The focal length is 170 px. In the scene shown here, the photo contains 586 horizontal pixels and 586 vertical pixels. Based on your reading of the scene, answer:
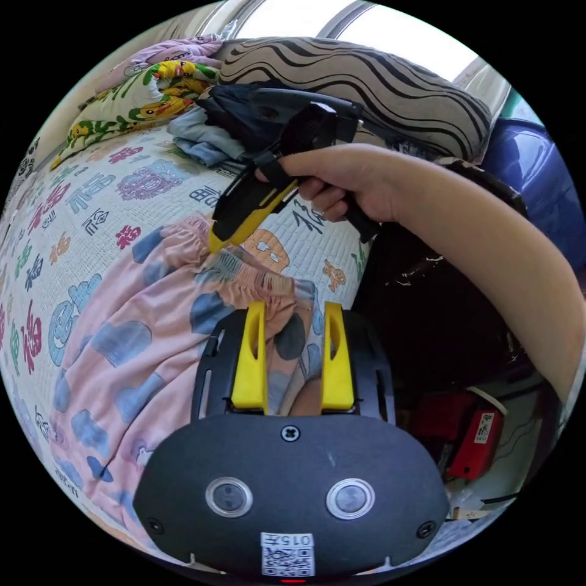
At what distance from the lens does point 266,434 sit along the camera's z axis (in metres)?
0.045
